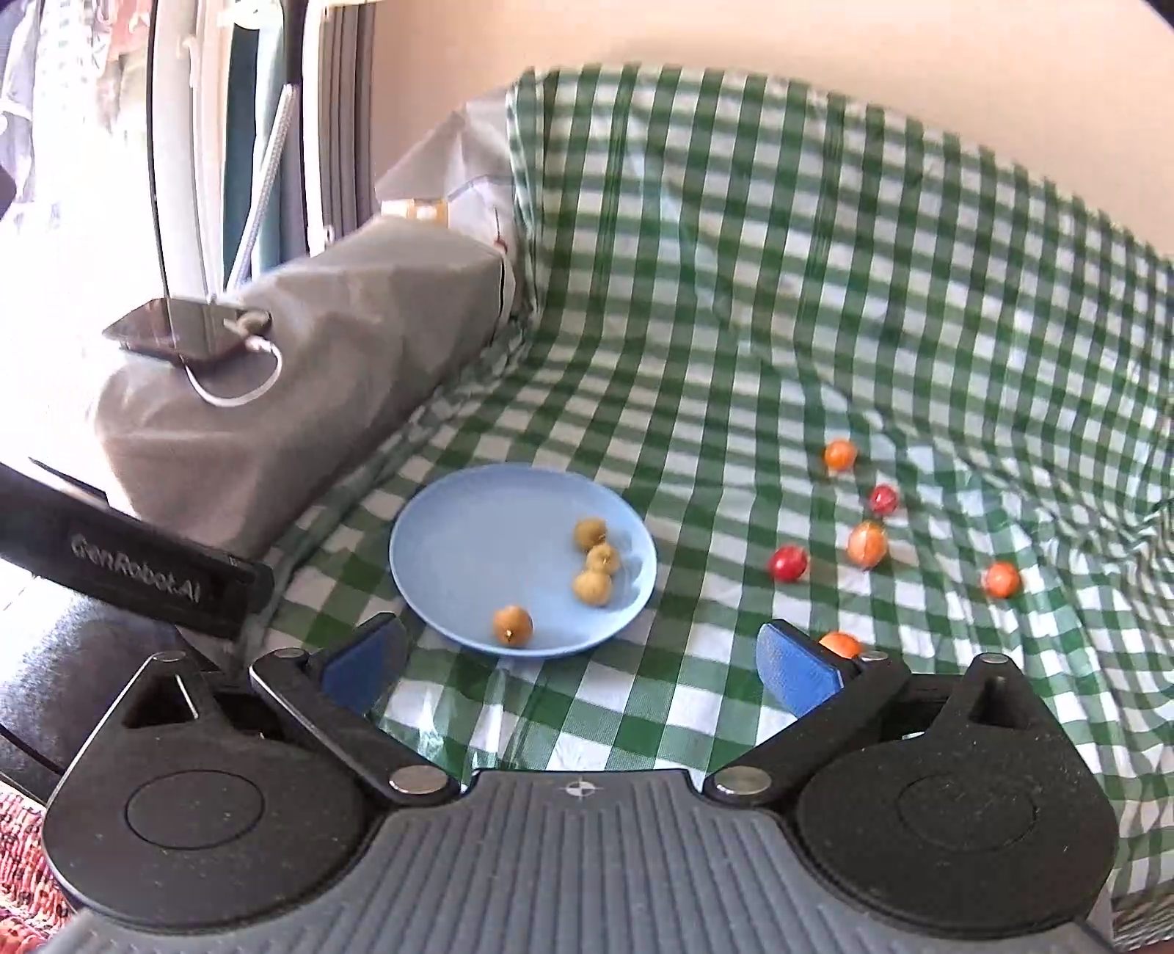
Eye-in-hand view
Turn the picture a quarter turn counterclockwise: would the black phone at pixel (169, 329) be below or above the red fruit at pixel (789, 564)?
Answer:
below
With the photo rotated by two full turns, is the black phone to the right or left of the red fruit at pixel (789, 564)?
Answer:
left
